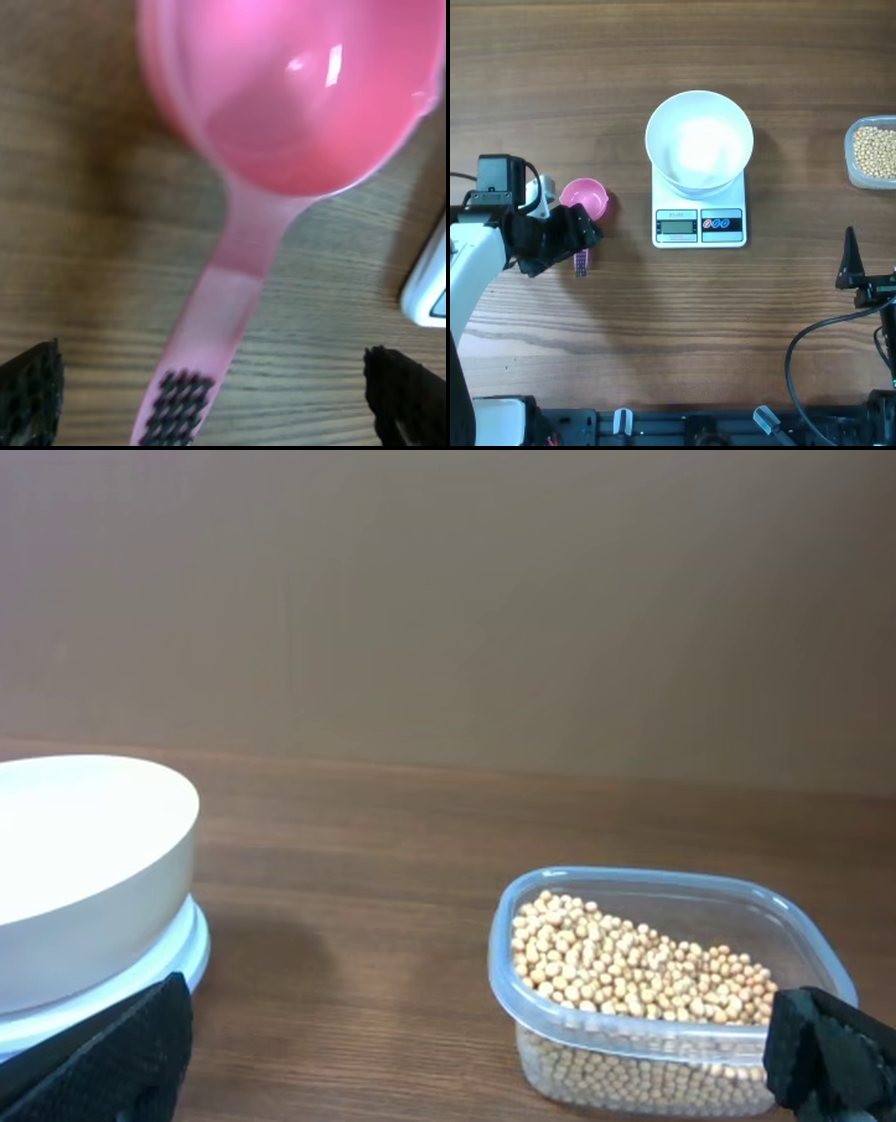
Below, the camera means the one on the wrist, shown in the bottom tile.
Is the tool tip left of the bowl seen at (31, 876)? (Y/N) N
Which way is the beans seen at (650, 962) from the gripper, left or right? right
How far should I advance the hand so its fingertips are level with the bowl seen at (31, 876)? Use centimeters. 23.1 cm
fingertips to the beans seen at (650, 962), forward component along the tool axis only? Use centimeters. 17.6 cm
